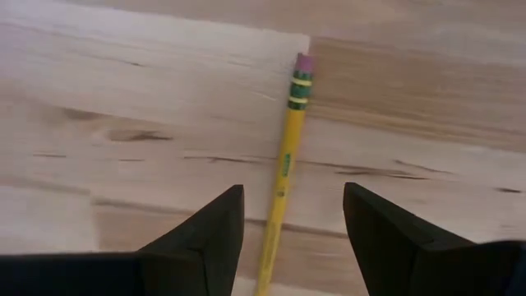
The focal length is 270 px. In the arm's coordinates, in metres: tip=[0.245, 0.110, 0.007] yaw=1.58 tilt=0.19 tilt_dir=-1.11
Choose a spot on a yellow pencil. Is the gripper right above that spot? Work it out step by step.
Yellow pencil: pixel (285, 160)
Going straight down, the gripper lands at: (296, 176)
Offset right in the image ≈ -0.005 m
Offset up in the image ≈ 0.009 m
Image right, in the arm's axes = (cos(yaw), sin(yaw)) = (cos(1.58), sin(1.58)) = (-0.009, 1.000)
Image up, in the arm's axes = (-sin(yaw), cos(yaw)) = (-1.000, -0.009)
Move = offset right · image right + offset up · image up = -0.005 · (-0.009, 1.000) + 0.009 · (-1.000, -0.009) = (-0.009, -0.005) m
New position = tip + move = (0.245, 0.110) + (-0.009, -0.005) = (0.236, 0.105) m
Distance to move = √((-0.009)² + (-0.005)²) = 0.010 m
Lined up (within 0.02 m)? 0.010 < 0.02, so yes
